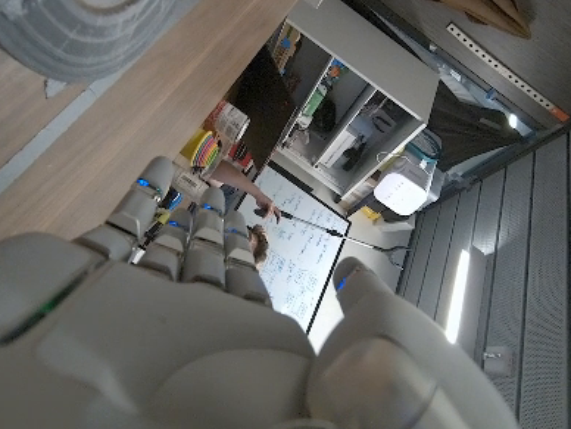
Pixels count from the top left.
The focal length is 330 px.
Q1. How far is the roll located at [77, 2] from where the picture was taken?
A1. Approximately 0.12 metres.

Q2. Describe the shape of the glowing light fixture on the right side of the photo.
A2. Long, thin and straight.

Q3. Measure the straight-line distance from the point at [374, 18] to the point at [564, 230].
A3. Approximately 1.36 metres.

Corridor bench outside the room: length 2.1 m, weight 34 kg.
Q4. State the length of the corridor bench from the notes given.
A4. The corridor bench is 2.1 m long.

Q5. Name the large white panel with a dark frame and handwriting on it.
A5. It is a whiteboard.

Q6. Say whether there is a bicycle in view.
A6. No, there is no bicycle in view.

